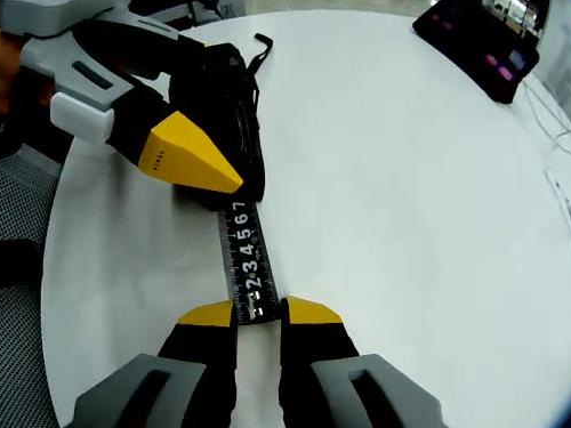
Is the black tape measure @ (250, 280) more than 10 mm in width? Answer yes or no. yes
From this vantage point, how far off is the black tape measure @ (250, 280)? 113 mm
